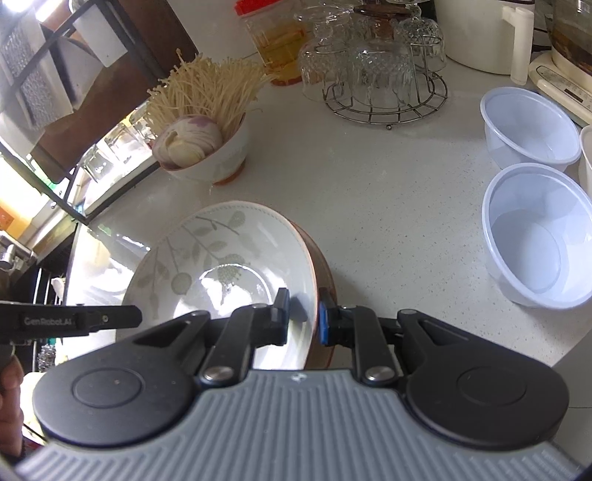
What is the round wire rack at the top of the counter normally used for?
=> It holds drinking glasses, usually upside down.
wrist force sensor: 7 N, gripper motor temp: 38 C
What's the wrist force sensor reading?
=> 7 N
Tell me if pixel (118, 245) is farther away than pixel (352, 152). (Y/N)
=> Y.
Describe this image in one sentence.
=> A gripper is holding a patterned plate over a light kitchen counter, with bowls, upside-down glasses on a wire rack and a red-lidded jar around it.
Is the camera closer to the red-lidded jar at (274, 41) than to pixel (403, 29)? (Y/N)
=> N.
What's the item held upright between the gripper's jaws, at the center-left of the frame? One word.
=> Plate
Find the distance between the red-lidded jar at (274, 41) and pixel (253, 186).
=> 257 mm.
